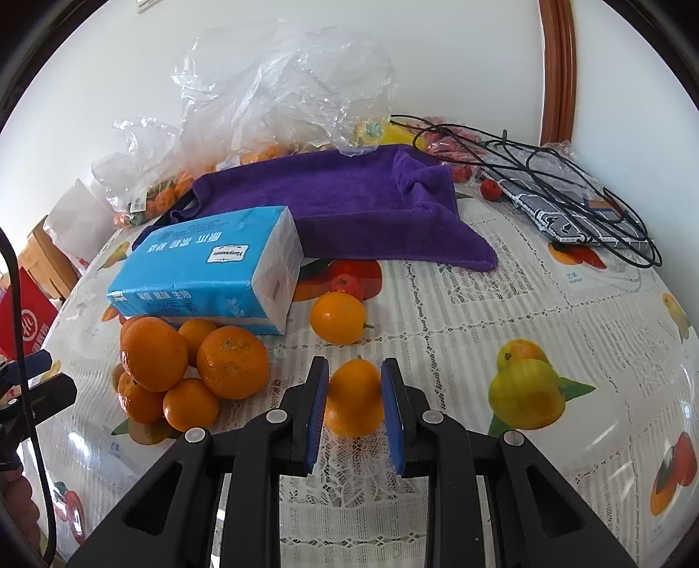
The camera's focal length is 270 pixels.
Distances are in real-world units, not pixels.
dist point (400,483) to point (425,79): 58.0 cm
distance camera to point (128,271): 15.7 cm
point (478,216) camera range: 25.1 cm
point (295,469) z distance from camera: 6.1 cm
point (246,223) depth beyond point (400,483): 6.6 cm
range to point (425,79): 37.4 cm
point (140,227) camera depth: 37.0 cm
